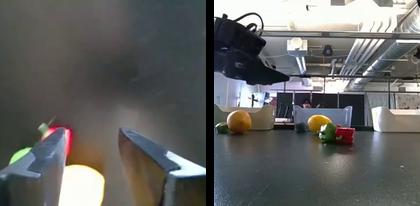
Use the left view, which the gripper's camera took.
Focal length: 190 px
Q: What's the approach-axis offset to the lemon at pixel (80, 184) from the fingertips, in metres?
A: 0.029
